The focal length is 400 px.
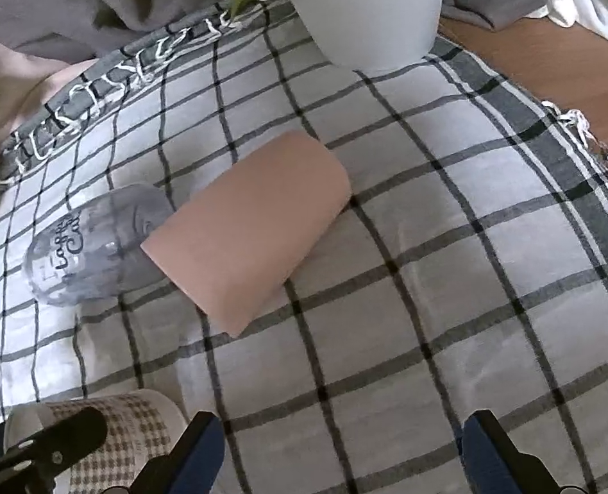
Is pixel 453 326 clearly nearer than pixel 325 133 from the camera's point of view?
Yes

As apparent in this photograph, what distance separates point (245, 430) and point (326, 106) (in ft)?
0.795

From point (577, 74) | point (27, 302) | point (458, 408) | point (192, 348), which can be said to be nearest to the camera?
point (458, 408)

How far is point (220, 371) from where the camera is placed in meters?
0.222

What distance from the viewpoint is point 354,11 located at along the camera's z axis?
0.259m

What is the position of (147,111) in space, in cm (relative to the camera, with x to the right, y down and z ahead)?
(-17.0, -15.2, 39.0)

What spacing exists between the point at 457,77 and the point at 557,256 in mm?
171

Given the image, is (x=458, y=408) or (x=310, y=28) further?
(x=310, y=28)

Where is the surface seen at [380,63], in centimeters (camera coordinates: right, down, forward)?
(6.0, -15.8, 30.7)

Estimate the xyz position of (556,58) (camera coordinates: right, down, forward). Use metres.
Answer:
(0.222, -0.186, 0.281)

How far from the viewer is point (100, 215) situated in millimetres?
222

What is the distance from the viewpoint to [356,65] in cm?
31.6

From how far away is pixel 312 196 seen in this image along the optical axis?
208mm

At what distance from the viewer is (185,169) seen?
31.7 cm

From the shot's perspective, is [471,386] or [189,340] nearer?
[471,386]

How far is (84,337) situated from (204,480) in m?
0.226

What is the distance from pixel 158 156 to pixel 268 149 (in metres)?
0.168

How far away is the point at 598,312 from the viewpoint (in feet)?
0.563

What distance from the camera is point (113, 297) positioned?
0.273m

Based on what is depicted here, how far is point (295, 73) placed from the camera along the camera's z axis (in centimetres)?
34.0

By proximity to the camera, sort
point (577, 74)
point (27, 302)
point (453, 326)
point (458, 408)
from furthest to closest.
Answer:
point (27, 302), point (577, 74), point (453, 326), point (458, 408)

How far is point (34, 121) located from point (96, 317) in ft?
1.108

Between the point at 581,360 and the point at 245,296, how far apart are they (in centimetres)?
17.9
